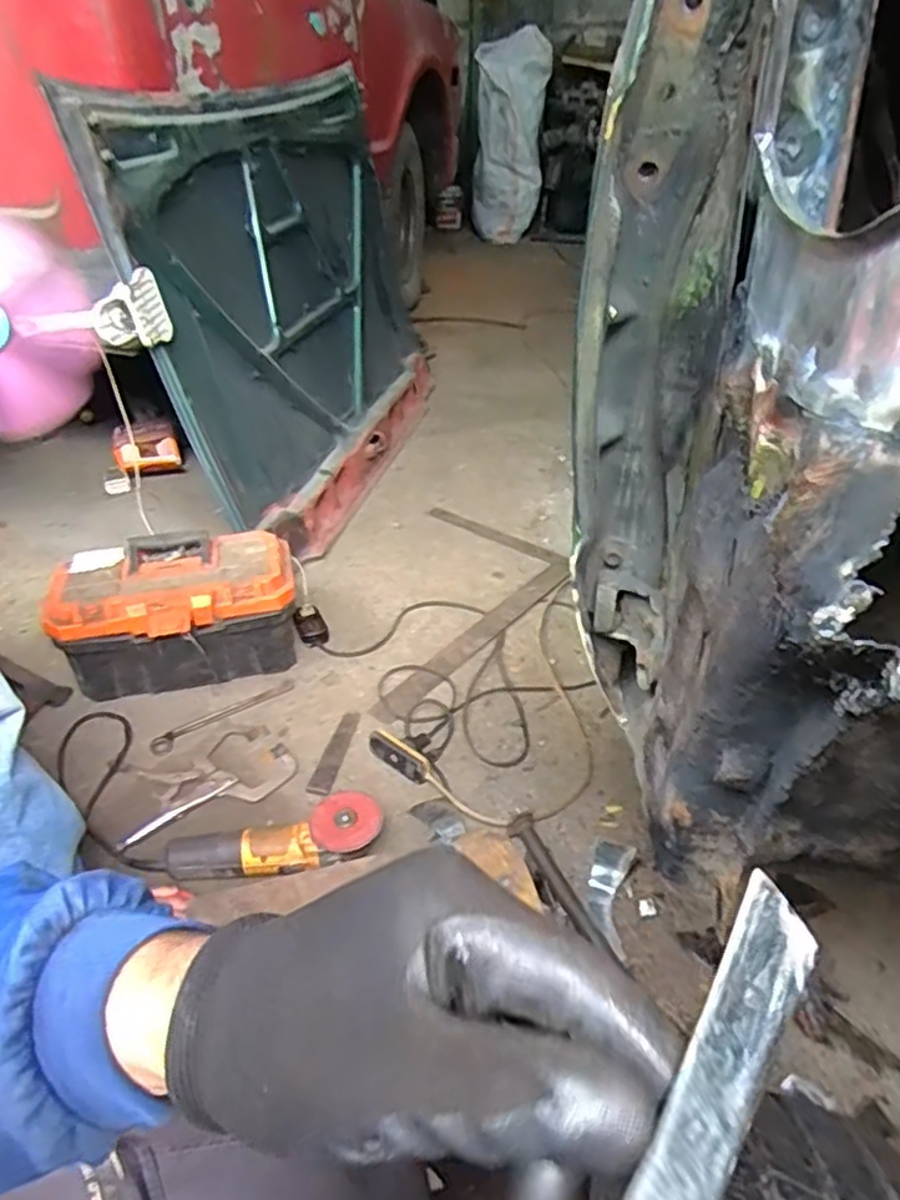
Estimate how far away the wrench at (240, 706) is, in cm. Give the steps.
Opposite edges: (150, 751), (292, 680)
True span parallel to the image plane: about 26.4 cm
Apparent span = sqrt((292 - 150)^2 + (751 - 680)^2) = 159 px
Focal length: about 750 px
Depth = focal length * true span / apparent span = 750 * 26.4 / 159 = 124.5 cm
